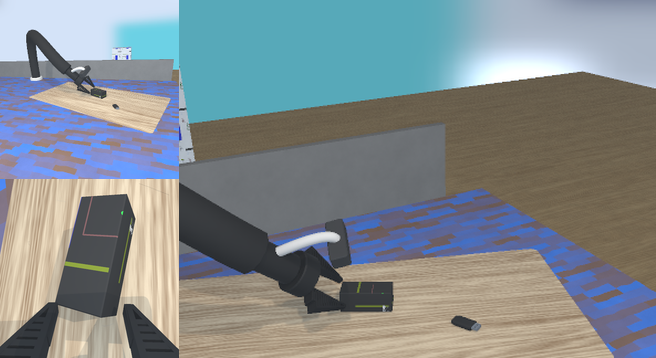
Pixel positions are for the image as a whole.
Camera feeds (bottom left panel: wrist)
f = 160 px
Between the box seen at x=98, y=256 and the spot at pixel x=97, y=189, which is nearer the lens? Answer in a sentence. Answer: Comparing how far the spot at pixel x=97, y=189 and the box seen at x=98, y=256 are from the camera, the nearer is the box seen at x=98, y=256.
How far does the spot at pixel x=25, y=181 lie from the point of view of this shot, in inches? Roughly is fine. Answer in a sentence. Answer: The spot at pixel x=25, y=181 has a depth from the camera of 8 inches.
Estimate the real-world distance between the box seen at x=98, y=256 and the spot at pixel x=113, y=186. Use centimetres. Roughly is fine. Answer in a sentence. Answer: distance from the box seen at x=98, y=256 to the spot at pixel x=113, y=186 is roughly 8 centimetres
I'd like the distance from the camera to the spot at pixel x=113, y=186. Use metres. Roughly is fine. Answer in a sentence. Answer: From the lens, the spot at pixel x=113, y=186 is about 0.15 metres away.
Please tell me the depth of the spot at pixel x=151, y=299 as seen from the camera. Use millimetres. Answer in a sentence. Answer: Measured from the camera, the spot at pixel x=151, y=299 is 115 millimetres away.
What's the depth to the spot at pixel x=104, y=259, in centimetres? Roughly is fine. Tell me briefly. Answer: The depth of the spot at pixel x=104, y=259 is 10 centimetres.
